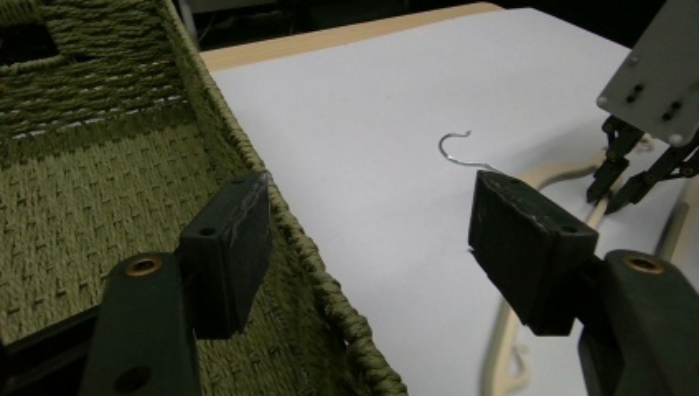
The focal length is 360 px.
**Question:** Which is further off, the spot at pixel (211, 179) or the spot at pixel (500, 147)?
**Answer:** The spot at pixel (500, 147).

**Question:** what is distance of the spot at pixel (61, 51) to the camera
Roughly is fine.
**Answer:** Around 30 cm.

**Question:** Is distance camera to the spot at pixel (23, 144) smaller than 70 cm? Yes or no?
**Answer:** Yes.

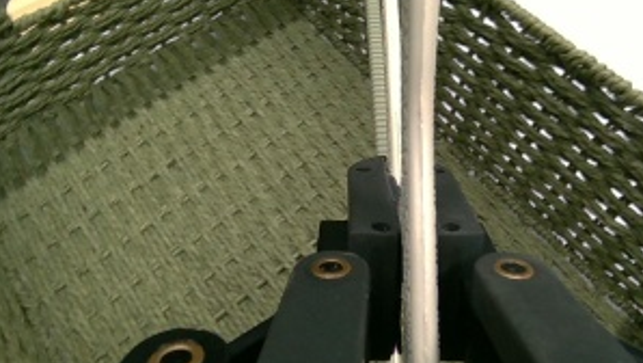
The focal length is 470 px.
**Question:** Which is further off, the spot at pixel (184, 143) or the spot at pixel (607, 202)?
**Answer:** The spot at pixel (184, 143).

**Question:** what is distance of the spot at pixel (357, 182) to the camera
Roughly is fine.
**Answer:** Around 11 cm.

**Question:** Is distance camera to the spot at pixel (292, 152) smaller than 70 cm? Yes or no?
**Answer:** Yes.

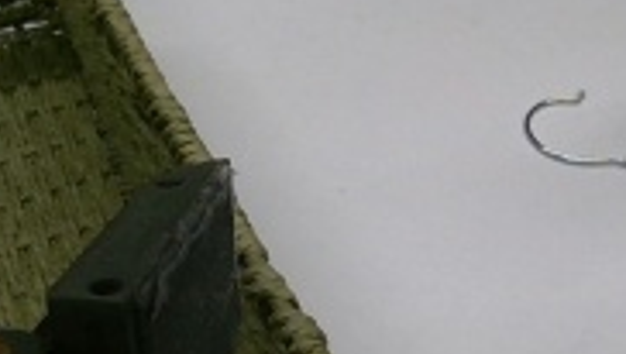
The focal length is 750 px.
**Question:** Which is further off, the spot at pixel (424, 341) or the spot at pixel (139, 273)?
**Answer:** The spot at pixel (424, 341).

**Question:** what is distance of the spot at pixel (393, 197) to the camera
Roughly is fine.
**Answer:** Around 31 cm.

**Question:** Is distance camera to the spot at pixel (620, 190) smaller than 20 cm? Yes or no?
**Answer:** No.

